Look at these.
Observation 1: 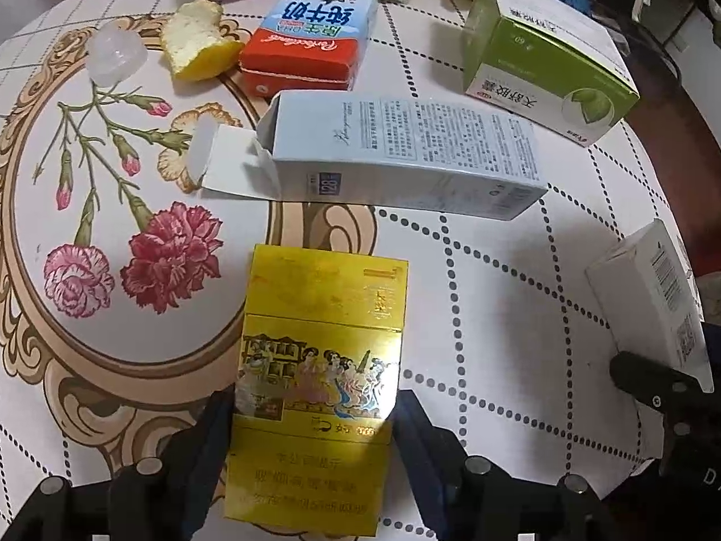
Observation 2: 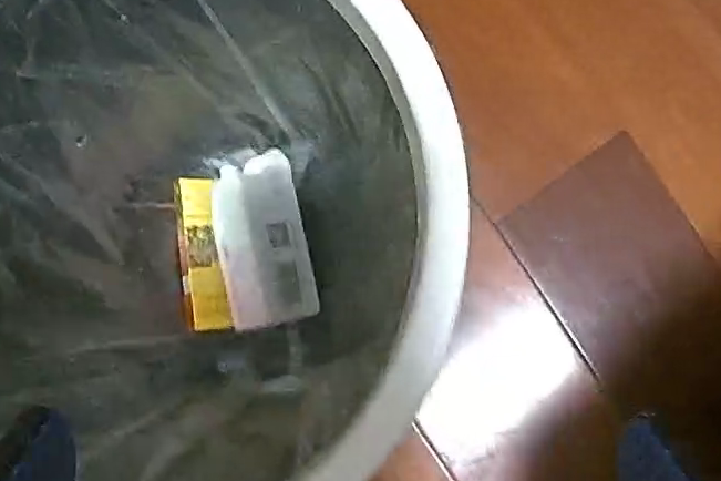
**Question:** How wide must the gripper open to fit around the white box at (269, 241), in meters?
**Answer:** approx. 0.06 m

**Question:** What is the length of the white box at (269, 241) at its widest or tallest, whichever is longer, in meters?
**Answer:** approx. 0.10 m

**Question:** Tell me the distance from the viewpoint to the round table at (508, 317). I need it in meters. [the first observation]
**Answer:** approx. 0.12 m

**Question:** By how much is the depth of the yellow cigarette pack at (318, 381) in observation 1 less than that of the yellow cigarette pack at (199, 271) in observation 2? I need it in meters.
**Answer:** 0.33 m

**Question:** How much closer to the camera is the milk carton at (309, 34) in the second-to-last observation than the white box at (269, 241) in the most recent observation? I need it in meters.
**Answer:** 0.32 m

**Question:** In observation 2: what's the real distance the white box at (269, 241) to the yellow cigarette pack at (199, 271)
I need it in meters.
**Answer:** approx. 0.05 m

